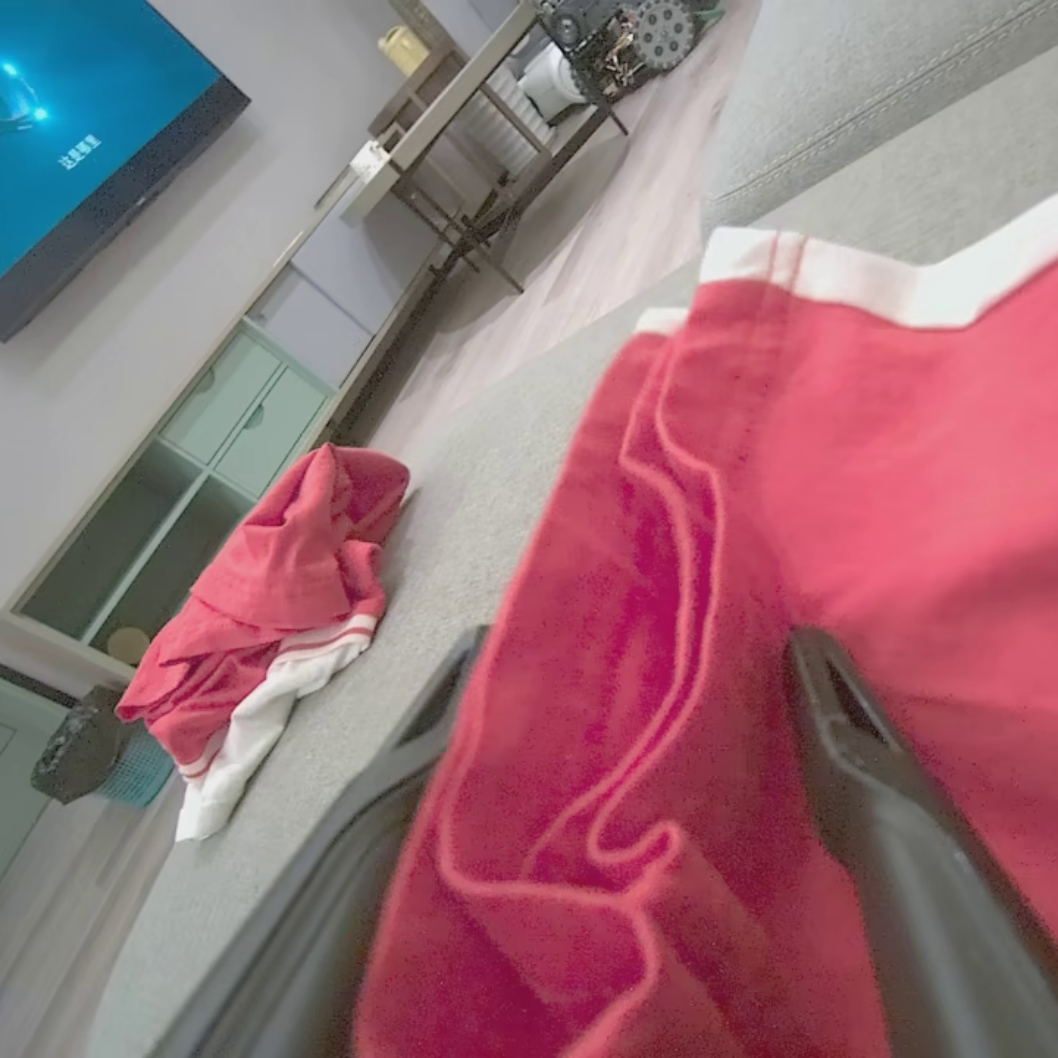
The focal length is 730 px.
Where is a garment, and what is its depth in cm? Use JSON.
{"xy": [285, 604], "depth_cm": 32.8}
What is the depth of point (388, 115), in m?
2.577
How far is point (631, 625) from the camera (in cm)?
10.9
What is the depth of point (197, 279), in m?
2.266
